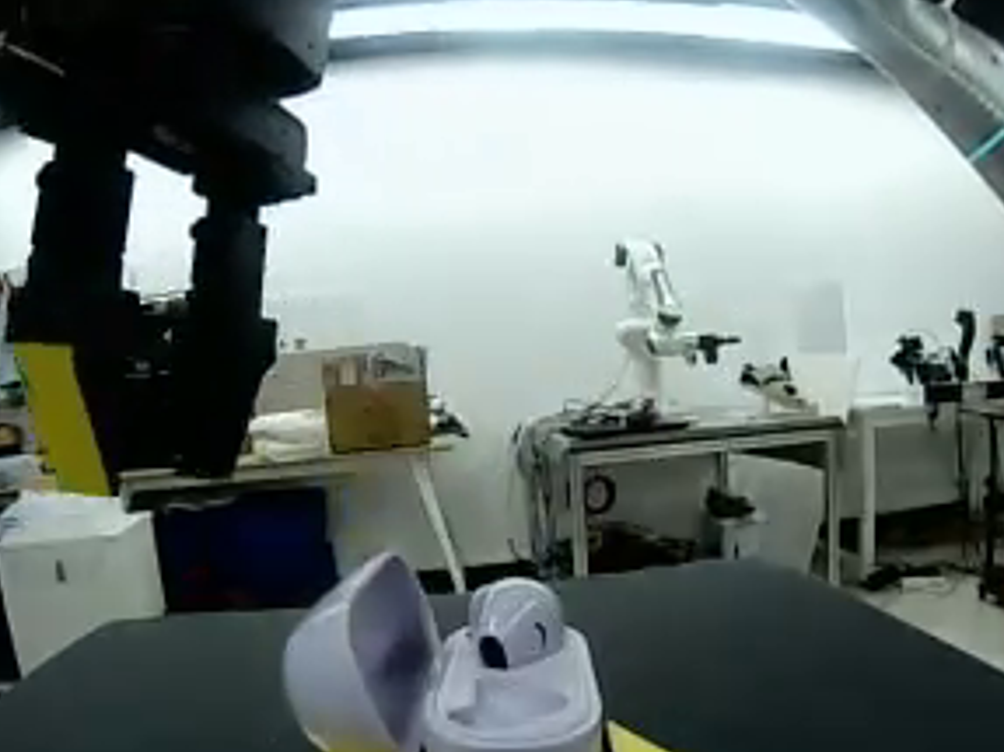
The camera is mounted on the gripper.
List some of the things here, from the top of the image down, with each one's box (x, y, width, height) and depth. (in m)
1. cardboard box: [322, 343, 108, 112]; 2.396 m
2. cardboard box: [255, 350, 70, 63]; 2.872 m
3. white earbud: [469, 577, 94, 95]; 0.107 m

